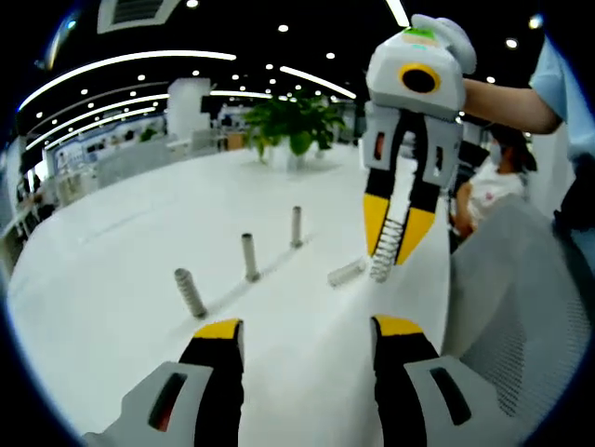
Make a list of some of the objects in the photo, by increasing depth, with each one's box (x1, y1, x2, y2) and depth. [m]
green potted plant: [245, 92, 344, 170]; 0.576 m
green potted plant: [139, 127, 157, 142]; 1.937 m

